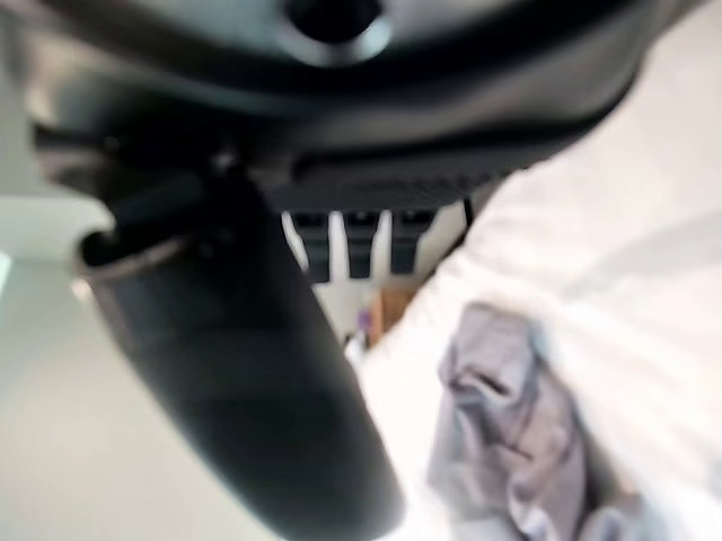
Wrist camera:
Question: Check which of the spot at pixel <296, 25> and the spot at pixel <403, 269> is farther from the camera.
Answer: the spot at pixel <403, 269>

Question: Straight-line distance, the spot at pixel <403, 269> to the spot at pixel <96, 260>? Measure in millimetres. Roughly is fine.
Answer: 116 mm

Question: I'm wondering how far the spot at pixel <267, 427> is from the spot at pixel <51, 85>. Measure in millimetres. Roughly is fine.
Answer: 72 mm

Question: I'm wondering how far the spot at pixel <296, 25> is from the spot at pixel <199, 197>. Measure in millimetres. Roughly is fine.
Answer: 35 mm

